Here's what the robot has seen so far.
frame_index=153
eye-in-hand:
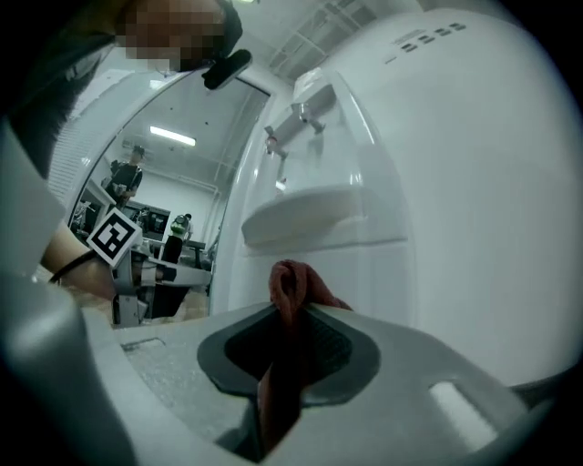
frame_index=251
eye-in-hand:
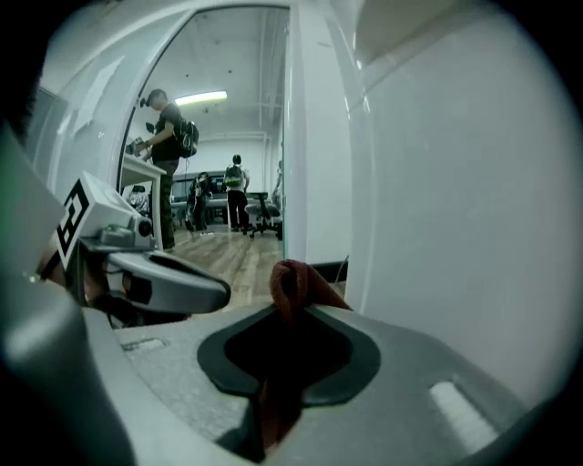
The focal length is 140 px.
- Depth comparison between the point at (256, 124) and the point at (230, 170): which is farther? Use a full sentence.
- Of the point at (256, 124) and the point at (230, 170), the camera is farther from the point at (256, 124).
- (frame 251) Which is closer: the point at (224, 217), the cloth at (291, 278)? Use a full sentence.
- Comparing how far the point at (224, 217) and the cloth at (291, 278) are from the camera, the nearer is the cloth at (291, 278).
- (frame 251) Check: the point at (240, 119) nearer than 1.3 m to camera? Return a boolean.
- False
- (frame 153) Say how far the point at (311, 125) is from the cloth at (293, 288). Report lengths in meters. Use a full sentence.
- The segment joining the point at (311, 125) and the cloth at (293, 288) has a length of 0.283 m.
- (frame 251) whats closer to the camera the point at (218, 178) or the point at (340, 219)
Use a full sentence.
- Between the point at (340, 219) and the point at (218, 178), the nearer to the camera turns out to be the point at (340, 219).
